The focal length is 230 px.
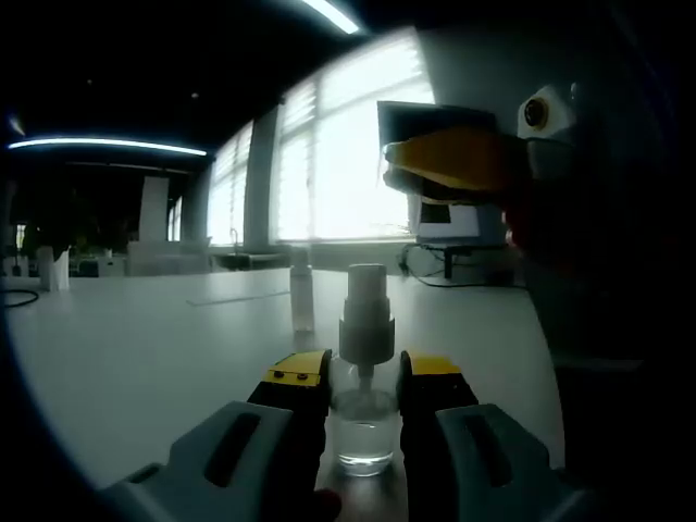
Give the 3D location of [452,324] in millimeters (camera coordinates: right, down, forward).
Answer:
(158, 111, 325)

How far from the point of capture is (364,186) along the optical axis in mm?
1591

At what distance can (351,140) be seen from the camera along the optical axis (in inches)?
64.98

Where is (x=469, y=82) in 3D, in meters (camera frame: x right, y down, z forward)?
(0.741, -1.085, 1.017)

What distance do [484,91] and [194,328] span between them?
1.66 metres

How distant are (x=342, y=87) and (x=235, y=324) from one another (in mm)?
2101

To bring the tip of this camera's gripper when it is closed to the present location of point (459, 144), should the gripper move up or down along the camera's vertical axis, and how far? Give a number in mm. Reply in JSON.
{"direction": "up", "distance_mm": 97}

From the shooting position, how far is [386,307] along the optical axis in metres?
0.09

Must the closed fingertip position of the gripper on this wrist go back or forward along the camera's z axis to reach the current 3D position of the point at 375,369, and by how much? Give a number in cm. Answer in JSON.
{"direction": "back", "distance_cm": 4.1}

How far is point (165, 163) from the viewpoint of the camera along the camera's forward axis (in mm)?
3070

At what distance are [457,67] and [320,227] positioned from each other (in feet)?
5.40

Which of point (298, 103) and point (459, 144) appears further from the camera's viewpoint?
point (298, 103)

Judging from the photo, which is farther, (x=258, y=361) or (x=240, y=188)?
(x=240, y=188)

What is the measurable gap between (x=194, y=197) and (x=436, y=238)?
498.3cm

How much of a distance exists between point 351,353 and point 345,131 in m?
1.90

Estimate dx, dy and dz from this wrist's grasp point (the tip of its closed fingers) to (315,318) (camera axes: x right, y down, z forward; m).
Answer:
(-0.062, 0.064, 0.275)

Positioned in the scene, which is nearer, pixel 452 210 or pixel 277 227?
pixel 452 210

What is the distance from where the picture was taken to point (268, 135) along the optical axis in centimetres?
241.8

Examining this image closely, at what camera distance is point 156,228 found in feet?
11.53

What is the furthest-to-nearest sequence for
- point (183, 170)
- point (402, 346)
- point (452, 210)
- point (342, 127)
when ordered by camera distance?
point (183, 170) → point (342, 127) → point (452, 210) → point (402, 346)

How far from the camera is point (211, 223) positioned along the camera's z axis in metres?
3.48

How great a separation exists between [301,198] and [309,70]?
1.56m

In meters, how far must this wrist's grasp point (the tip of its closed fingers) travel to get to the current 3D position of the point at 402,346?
0.16

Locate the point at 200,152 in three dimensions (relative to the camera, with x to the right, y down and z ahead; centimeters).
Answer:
(-268.2, -178.8, 316.6)

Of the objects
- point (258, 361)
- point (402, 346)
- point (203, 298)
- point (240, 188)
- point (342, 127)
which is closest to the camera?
point (258, 361)

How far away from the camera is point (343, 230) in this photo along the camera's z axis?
5.708ft

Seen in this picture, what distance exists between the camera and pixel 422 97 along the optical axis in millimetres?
1255
